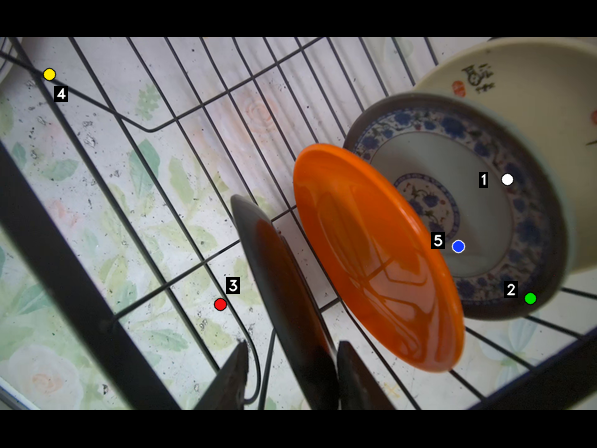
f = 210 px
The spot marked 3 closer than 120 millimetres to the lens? No
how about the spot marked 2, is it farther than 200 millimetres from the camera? No
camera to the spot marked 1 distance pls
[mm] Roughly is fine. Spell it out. One hundred millimetres
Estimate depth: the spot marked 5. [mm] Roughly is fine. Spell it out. One hundred forty-two millimetres
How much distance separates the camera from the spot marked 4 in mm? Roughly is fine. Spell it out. Two hundred two millimetres
